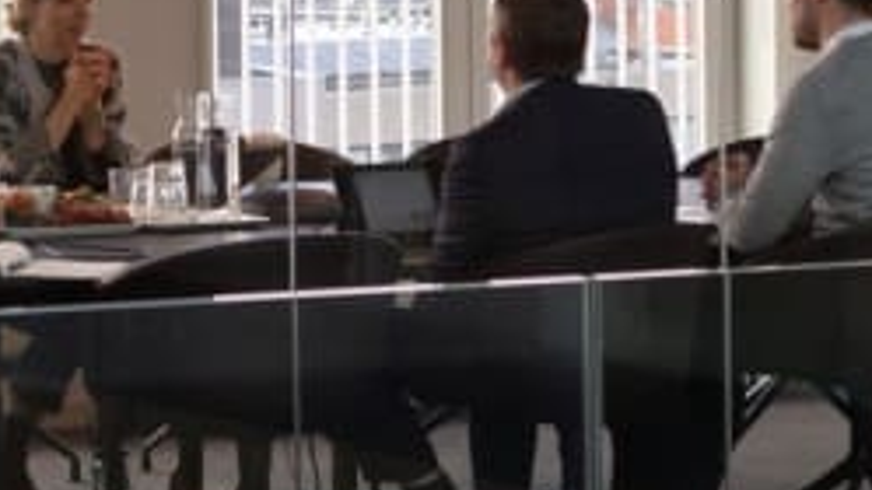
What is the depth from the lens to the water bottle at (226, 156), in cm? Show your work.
Opposite edges: (222, 96), (222, 207)
Real span parallel to the image plane ≈ 19.6 cm
Apparent span = 207 - 96 = 111 px
Focal length ≈ 3710 px
Distance = focal length · real span / apparent span = 3710 · 19.6 / 111 = 655.1 cm
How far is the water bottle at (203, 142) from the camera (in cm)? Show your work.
Opposite edges: (205, 90), (205, 208)
Real span parallel to the image plane ≈ 20.8 cm
Apparent span = 208 - 90 = 118 px
Distance = focal length · real span / apparent span = 3710 · 20.8 / 118 = 654.0 cm
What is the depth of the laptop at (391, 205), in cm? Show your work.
Opposite edges: (339, 199), (437, 199)
Real span parallel to the image plane ≈ 17.7 cm
Apparent span = 437 - 339 = 98 px
Distance = focal length · real span / apparent span = 3710 · 17.7 / 98 = 670.1 cm
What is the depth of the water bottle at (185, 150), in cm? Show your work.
Opposite edges: (187, 94), (188, 206)
Real span parallel to the image plane ≈ 19.6 cm
Apparent span = √((188 - 187)² + (206 - 94)²) = 112 px
Distance = focal length · real span / apparent span = 3710 · 19.6 / 112 = 649.2 cm
